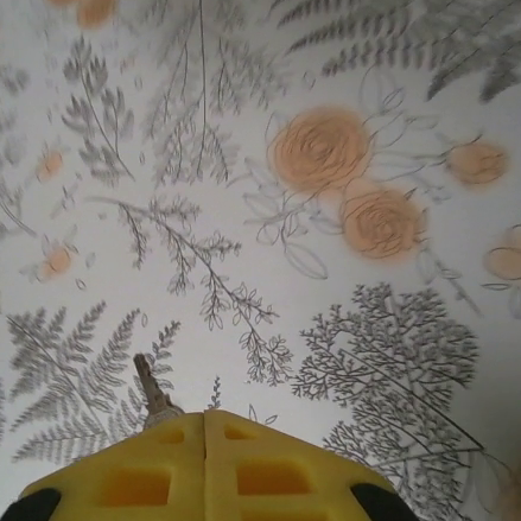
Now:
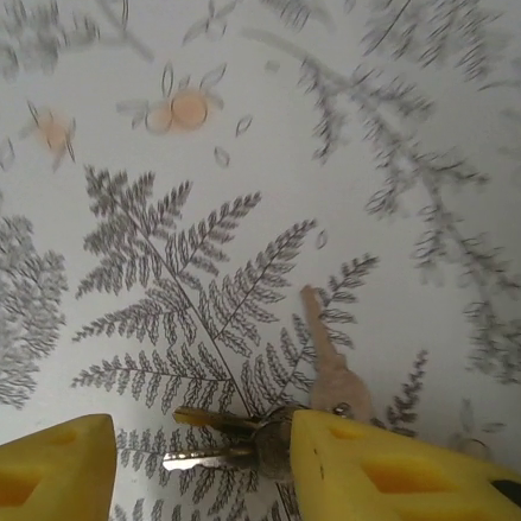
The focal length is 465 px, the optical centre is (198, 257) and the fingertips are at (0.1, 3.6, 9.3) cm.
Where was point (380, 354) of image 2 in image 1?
[191, 387]
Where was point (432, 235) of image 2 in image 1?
[211, 295]
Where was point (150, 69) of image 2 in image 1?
[35, 242]
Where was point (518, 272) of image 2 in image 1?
[269, 303]
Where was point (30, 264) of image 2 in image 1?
out of view
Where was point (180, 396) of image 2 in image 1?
[75, 451]
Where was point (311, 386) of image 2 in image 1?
[146, 422]
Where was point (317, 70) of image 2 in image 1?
[128, 209]
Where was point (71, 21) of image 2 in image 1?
out of view
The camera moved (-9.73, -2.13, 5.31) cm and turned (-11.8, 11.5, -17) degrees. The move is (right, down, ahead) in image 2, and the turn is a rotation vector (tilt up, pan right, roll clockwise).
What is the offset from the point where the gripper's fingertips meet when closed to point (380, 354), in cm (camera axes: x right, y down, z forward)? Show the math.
In image 1: (191, 387)
Lens distortion: small
With the camera's turn undone = (191, 387) rotated by (11.8, -11.5, 17) degrees = (75, 270)
Shift in x = 75 - 380 = -305 px
Pixels from centre = 75 - 198 = -123 px
Depth = (focal length * move right - pixels from centre * move ahead) / shift = (465 * (-9.73) - (-123) * 5.31) / (-305) = (-4524.45 - (-653.13)) / (-305) = -3871.32 / (-305) = 12.7 cm
Right of the camera = (x - centre x) * depth / focal length = (380 - 198) * 12.7 / 465 = 5.0 cm
Down from the camera = (y - centre y) * depth / focal length = (354 - 257) * 12.7 / 465 = 2.6 cm
From the fingertips = (right, down, depth) - fingertips = (5.0, 2.6, 12.7) - (0.1, 3.6, 9.3) = (4.9, -1.0, 3.4) cm
If I closed now, would that point be between the fingertips? no
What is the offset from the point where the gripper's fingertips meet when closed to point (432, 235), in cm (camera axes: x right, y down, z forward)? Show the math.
In image 1: (211, 295)
Lens distortion: small
With the camera's turn undone = (211, 295) rotated by (11.8, -11.5, 17) degrees = (120, 188)
Shift in x = 120 - 432 = -312 px
Pixels from centre = 120 - 198 = -78 px
Depth = (focal length * move right - pixels from centre * move ahead) / shift = (465 * (-9.73) - (-78) * 5.31) / (-312) = (-4524.45 - (-414.18)) / (-312) = -4110.27 / (-312) = 13.2 cm
Right of the camera = (x - centre x) * depth / focal length = (432 - 198) * 13.2 / 465 = 6.6 cm
Down from the camera = (y - centre y) * depth / focal length = (235 - 257) * 13.2 / 465 = -0.6 cm
From the fingertips = (right, down, depth) - fingertips = (6.6, -0.6, 13.2) - (0.1, 3.6, 9.3) = (6.5, -4.2, 3.9) cm
If I closed now, would that point be between the fingertips? no
